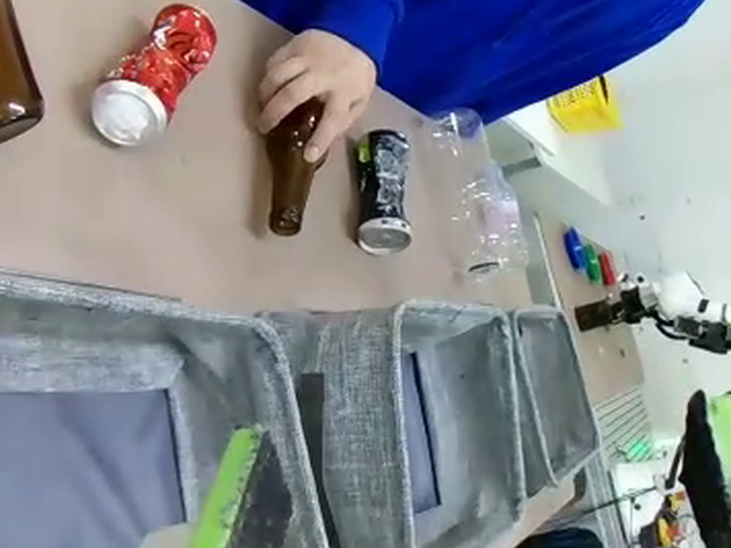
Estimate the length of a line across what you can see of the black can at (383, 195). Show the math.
Physical span: about 13.1 cm
Opposite edges: (382, 130), (385, 253)
Span in the image = sqrt((385 - 382)^2 + (253 - 130)^2) = 123 px
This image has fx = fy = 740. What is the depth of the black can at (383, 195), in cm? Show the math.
Distance = focal length * physical span / span in the image = 740 * 13.1 / 123 = 78.8 cm
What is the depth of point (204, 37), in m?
0.51
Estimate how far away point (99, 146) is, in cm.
44.8
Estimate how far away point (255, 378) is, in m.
0.45
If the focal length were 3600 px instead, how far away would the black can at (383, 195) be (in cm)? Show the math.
Distance = focal length * physical span / span in the image = 3600 * 13.1 / 123 = 383.4 cm
